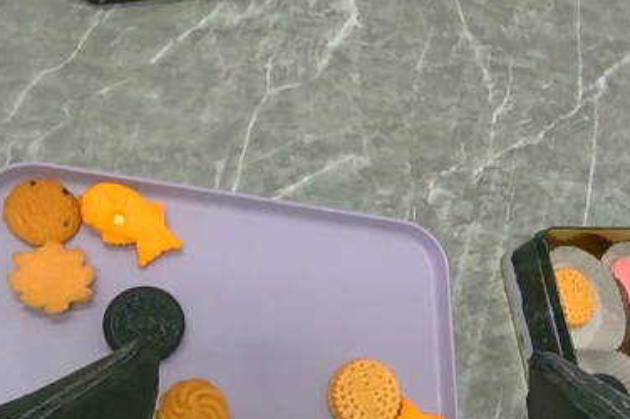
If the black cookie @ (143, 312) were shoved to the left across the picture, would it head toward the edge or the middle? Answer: the edge
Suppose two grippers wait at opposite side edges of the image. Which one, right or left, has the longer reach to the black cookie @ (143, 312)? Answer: right
